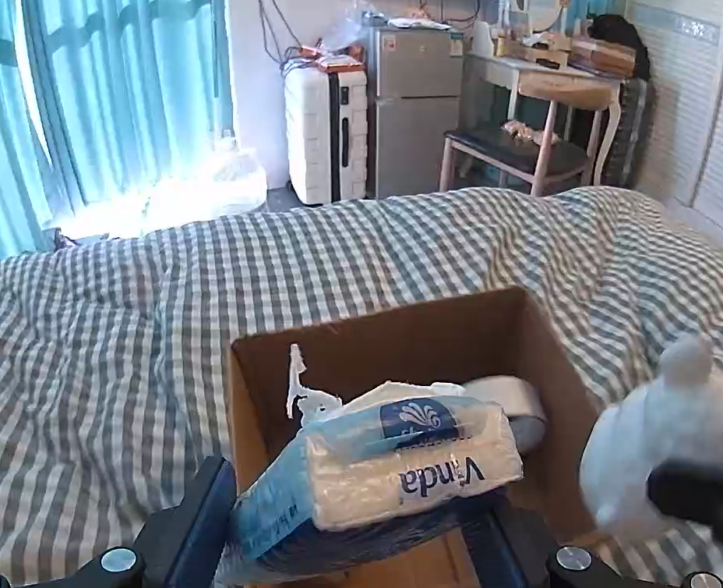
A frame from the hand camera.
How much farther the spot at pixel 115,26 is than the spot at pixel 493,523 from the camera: 1.60 m.
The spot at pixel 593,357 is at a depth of 0.41 m.
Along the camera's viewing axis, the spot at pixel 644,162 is 2.44 m out.
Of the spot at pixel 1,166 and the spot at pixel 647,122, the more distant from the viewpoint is the spot at pixel 647,122.
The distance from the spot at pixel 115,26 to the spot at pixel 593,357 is 2.21 m.
